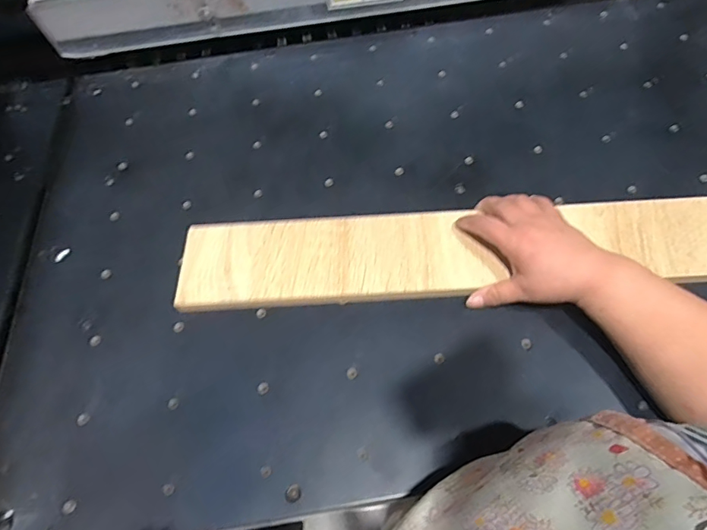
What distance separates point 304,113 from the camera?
0.594m

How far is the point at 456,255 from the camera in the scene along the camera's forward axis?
0.459 metres

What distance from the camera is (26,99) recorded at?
26.61 inches

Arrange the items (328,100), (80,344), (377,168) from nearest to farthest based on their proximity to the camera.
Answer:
1. (80,344)
2. (377,168)
3. (328,100)

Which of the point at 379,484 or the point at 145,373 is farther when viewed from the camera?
the point at 145,373

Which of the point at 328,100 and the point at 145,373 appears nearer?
the point at 145,373

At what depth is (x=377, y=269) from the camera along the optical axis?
46.2 cm

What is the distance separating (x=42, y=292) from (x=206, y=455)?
10.25 inches

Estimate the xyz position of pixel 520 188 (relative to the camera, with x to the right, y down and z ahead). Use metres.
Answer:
(0.188, -0.085, 0.511)

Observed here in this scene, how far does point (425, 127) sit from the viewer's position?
0.569 m

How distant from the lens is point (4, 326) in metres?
0.505

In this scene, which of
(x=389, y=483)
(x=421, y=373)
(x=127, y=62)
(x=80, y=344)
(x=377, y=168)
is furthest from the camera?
(x=127, y=62)

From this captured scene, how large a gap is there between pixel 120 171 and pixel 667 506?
0.609 metres

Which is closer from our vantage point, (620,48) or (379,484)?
(379,484)

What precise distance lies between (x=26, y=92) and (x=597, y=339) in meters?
0.788

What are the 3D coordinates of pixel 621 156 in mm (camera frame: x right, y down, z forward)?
(307, -124, 514)

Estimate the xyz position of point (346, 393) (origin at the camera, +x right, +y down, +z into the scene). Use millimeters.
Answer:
(-5, 116, 423)

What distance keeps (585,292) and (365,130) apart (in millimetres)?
324

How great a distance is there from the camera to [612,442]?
0.801 ft

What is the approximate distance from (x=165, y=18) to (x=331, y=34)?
50.7 cm

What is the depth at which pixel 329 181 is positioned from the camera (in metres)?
0.540

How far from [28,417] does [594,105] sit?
689mm

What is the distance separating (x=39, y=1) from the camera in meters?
0.582
